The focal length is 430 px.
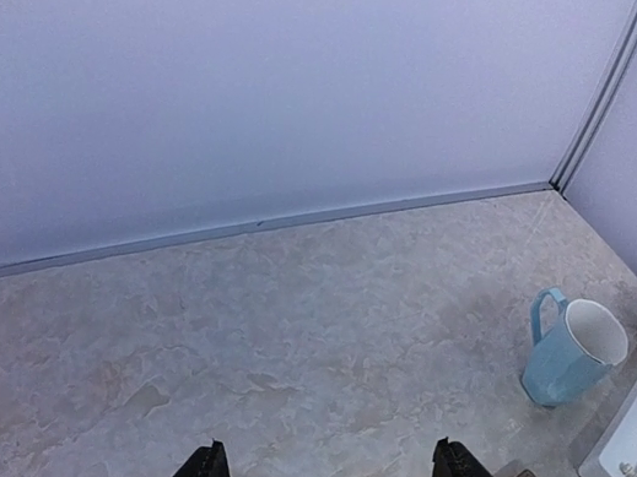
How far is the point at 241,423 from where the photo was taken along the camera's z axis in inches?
14.30

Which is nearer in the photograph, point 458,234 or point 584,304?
point 584,304

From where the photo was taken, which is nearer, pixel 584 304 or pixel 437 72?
pixel 584 304

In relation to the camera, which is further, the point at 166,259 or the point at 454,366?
the point at 166,259

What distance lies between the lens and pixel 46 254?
0.470 metres

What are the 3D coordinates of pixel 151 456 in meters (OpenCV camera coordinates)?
(-0.145, 0.188, 0.324)

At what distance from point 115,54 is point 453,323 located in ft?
1.534

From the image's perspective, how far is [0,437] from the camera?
296 mm

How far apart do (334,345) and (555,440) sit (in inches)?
10.61

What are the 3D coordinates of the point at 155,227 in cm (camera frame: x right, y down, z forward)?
(-20.6, -1.5, 52.2)

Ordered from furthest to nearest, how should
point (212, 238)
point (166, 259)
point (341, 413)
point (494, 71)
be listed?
point (494, 71), point (212, 238), point (166, 259), point (341, 413)

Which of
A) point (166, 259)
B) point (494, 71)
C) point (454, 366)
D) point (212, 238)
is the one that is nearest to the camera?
point (454, 366)

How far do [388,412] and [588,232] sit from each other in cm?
55.4

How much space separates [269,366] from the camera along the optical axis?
0.413m

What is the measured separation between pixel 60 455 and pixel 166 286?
0.716ft

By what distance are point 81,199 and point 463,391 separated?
47.5cm

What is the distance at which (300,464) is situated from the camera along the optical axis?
34.4cm

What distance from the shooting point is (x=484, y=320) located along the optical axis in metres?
0.501

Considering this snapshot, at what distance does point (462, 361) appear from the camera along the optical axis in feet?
1.479

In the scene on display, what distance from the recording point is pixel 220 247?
0.520m

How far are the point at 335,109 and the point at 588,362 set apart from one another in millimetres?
396

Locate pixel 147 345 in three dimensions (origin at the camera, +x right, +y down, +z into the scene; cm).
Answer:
(-17.2, 10.7, 40.6)

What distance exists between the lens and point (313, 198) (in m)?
0.602
